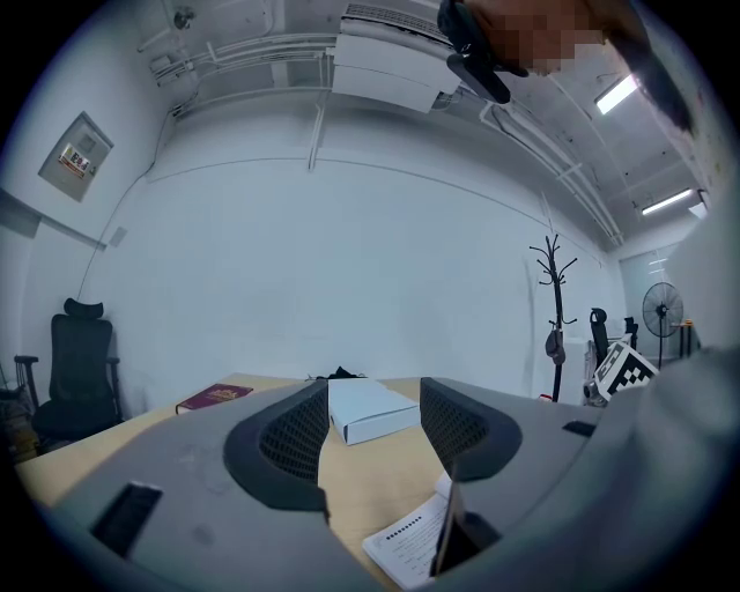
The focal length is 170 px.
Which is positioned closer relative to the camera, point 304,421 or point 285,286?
point 304,421

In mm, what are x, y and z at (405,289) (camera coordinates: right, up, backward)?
(175, 31, -950)

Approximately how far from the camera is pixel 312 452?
0.07 meters

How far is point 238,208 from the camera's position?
2.715 feet

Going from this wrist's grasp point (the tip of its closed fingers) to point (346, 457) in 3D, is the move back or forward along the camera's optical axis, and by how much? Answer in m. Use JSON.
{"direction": "forward", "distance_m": 0.181}

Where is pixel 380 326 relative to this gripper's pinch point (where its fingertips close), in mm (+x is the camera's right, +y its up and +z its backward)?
(31, -110, -786)

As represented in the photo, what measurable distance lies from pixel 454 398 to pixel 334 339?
32.58 inches

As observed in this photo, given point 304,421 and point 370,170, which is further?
point 370,170

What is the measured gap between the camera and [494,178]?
1.33 metres

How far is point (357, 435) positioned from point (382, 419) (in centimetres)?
7.2

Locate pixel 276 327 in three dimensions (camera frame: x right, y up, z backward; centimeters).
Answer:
(-47.9, -16.2, -79.4)

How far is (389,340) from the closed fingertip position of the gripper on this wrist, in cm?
80.8

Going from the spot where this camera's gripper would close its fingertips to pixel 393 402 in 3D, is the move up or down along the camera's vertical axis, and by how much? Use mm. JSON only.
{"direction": "down", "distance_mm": 254}

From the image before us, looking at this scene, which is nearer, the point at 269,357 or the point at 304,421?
the point at 304,421

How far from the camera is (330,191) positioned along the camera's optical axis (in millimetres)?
953

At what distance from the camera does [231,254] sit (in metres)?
0.79

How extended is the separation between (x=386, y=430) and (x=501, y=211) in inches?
69.68

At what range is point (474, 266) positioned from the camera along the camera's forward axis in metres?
1.08

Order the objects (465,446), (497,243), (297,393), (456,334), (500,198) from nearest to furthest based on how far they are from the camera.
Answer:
(465,446) → (297,393) → (456,334) → (497,243) → (500,198)

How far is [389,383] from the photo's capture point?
0.81 meters

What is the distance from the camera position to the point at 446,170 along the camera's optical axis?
119.9 centimetres

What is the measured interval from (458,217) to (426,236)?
347 mm

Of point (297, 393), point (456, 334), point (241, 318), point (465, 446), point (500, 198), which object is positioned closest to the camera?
point (465, 446)

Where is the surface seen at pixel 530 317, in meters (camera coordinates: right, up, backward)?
(1.280, -0.182, -1.142)

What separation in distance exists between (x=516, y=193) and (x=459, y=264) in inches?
51.97

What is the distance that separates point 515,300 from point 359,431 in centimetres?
139.1

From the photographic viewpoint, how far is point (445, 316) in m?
0.98
